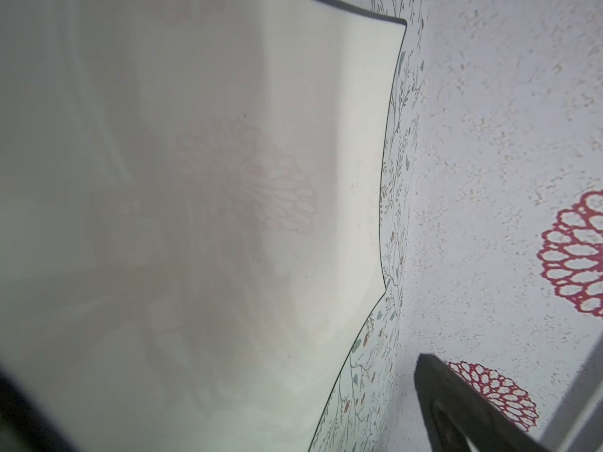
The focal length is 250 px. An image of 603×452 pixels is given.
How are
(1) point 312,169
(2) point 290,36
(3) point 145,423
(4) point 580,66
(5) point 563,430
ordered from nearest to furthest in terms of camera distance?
1. (3) point 145,423
2. (2) point 290,36
3. (1) point 312,169
4. (4) point 580,66
5. (5) point 563,430

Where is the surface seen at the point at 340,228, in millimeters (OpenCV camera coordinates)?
(30, 2, 196)

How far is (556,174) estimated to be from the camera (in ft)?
1.056

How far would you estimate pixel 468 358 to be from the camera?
511mm

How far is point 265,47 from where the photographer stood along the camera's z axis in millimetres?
105

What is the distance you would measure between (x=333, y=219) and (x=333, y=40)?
4.04 inches

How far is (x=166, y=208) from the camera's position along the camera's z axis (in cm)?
8.4

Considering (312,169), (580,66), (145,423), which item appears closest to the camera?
(145,423)

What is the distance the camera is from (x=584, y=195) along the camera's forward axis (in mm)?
316

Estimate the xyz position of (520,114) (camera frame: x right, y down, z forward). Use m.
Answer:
(0.273, -0.130, 0.316)

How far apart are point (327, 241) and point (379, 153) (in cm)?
10.5

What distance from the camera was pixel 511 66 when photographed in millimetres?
302

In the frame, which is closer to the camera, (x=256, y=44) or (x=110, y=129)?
(x=110, y=129)

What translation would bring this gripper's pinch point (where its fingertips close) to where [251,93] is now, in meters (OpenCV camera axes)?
(-0.019, -0.102, 0.010)

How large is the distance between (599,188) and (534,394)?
0.368m

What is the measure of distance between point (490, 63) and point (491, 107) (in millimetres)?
49

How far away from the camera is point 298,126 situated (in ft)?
0.436

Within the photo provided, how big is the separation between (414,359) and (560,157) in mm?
468

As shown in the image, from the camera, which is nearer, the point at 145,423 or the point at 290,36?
the point at 145,423

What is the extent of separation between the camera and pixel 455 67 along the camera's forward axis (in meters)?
0.331

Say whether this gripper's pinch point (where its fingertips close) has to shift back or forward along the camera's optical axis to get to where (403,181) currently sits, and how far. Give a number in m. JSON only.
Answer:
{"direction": "forward", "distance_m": 0.238}

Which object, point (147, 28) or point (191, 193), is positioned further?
point (191, 193)

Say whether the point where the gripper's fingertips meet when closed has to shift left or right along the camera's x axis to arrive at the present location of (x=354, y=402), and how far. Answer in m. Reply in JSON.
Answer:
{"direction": "right", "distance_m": 0.069}

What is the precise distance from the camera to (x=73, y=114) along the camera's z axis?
61mm

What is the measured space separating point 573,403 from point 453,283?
25.6 centimetres

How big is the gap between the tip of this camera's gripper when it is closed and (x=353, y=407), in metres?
0.299

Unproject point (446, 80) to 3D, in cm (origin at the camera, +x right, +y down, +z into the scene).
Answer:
(19.6, -18.4, 34.2)
